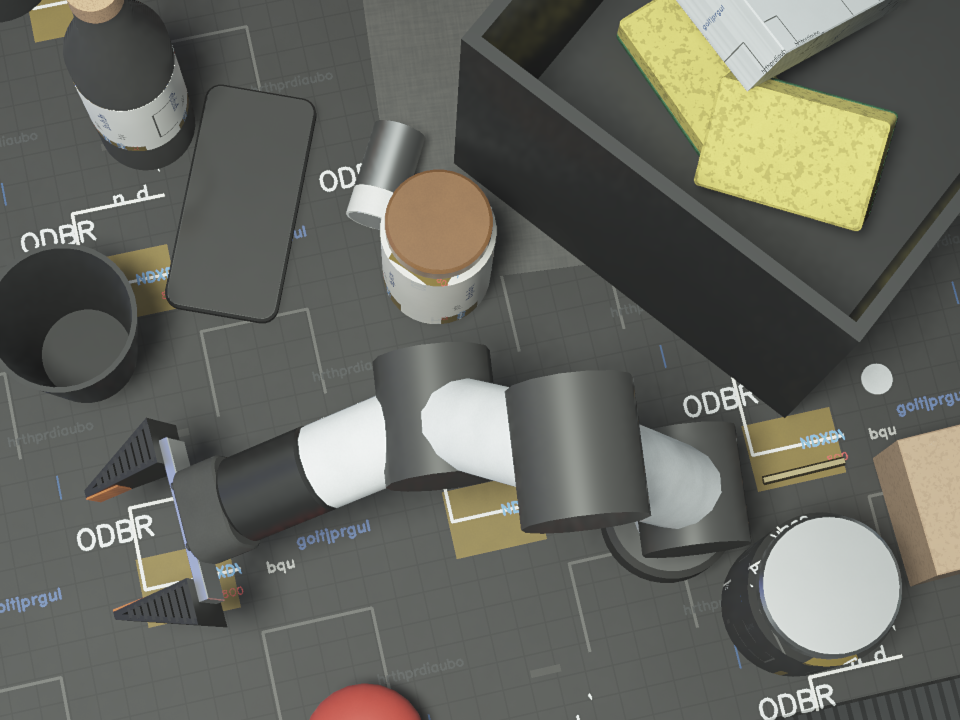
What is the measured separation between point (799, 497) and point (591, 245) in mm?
200

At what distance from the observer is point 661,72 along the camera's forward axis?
1.290m

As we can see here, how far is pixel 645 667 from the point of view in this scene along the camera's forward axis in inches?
48.98

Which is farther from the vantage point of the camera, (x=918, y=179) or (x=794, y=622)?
(x=918, y=179)

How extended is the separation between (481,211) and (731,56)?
182mm

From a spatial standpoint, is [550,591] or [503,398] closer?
[503,398]

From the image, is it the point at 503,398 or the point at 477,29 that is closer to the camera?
the point at 503,398

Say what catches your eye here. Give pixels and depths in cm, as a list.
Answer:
- coin (876, 379): 128.2 cm

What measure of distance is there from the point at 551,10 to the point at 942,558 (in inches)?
15.26

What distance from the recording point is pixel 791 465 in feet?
4.173

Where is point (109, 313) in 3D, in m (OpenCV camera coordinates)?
(-0.226, -0.028, 1.271)

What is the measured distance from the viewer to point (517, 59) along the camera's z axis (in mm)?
1214

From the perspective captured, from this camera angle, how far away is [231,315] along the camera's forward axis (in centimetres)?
127.3

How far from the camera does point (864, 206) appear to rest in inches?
48.63

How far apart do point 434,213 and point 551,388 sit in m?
0.250

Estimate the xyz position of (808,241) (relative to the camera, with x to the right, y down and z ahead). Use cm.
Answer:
(20.5, -7.4, 129.8)

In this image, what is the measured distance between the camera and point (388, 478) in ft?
3.449

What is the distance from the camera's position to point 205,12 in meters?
1.320
